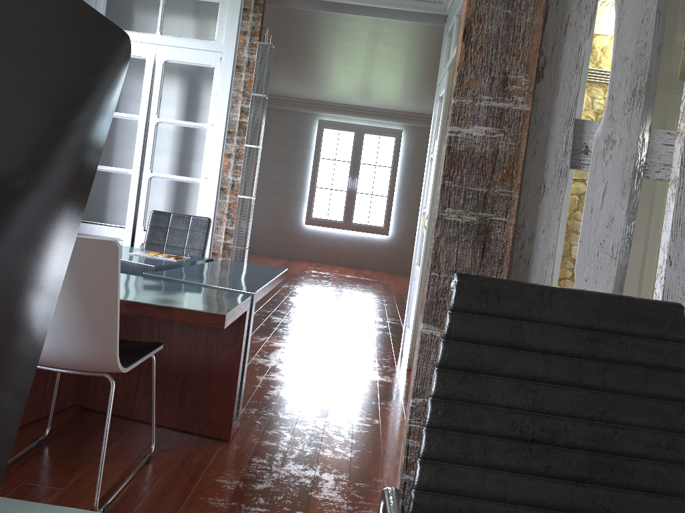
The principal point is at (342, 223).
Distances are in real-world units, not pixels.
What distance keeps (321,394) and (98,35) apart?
3330 millimetres

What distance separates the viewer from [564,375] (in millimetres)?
1046

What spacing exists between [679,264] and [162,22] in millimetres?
4267

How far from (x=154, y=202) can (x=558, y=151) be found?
13.8 ft

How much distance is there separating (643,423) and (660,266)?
491 mm

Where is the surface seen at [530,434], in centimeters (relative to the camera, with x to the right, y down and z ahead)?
(32, 36, 102)

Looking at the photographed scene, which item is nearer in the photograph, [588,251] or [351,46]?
[588,251]

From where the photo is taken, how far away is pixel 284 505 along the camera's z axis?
7.12 ft

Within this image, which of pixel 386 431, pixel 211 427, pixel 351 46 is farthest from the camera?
pixel 351 46

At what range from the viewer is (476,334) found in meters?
1.06

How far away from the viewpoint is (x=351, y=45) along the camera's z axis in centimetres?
692

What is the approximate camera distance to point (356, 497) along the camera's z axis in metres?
2.30

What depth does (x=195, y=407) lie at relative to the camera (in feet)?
8.82

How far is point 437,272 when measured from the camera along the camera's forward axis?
1.36 meters

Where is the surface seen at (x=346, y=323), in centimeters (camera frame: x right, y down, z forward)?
(4, 97, 571)

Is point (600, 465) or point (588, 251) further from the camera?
point (588, 251)

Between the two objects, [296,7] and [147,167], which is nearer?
[147,167]

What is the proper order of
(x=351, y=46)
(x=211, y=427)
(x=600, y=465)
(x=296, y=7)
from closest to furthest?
(x=600, y=465) → (x=211, y=427) → (x=296, y=7) → (x=351, y=46)

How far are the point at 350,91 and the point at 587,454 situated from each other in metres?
9.09

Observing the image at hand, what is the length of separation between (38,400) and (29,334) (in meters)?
2.59

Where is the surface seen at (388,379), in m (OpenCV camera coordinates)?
(0.31, 1.05, 3.98)

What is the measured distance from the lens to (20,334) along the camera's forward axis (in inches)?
14.2

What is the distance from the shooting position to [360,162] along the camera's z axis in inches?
433
